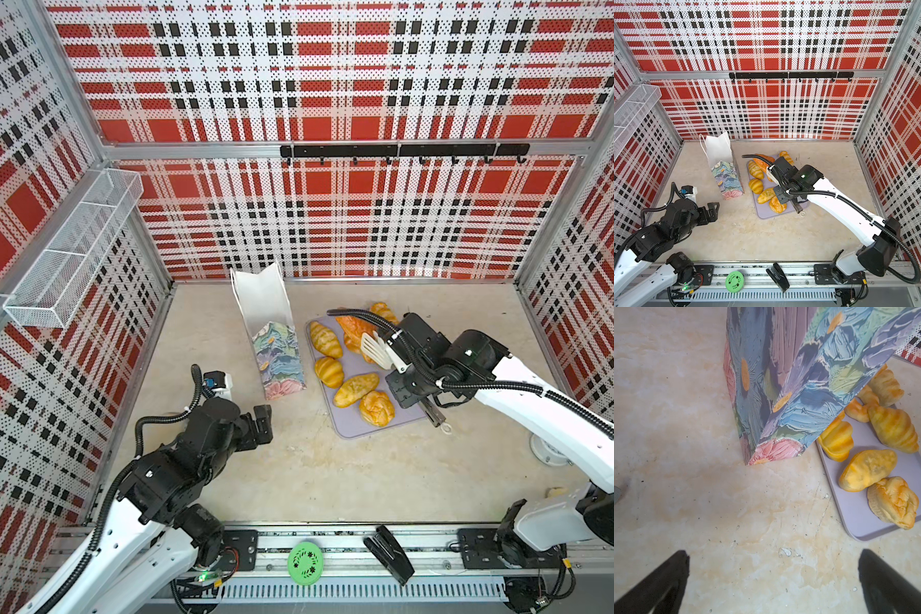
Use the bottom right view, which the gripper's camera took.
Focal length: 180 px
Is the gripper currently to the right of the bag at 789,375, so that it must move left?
nope
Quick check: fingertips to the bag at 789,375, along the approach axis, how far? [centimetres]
9.0 centimetres
